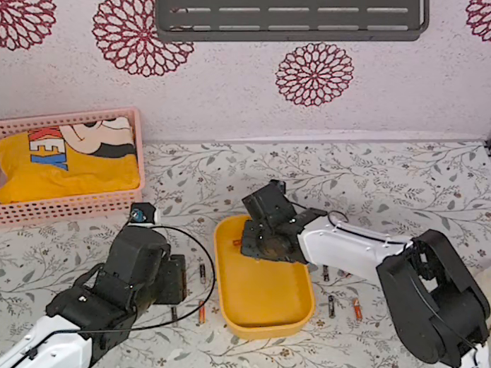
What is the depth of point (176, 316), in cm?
96.3
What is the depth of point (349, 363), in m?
0.909
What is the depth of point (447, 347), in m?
0.579
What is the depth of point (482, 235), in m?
1.078
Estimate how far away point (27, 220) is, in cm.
107.8
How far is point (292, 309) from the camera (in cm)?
96.1
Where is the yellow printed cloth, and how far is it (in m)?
(97, 152), 1.132 m
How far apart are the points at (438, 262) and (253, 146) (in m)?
0.694
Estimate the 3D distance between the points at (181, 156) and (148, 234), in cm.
58.1
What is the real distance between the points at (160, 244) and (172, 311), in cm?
35.4
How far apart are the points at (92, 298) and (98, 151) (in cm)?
58.3
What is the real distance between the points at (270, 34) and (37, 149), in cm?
53.2
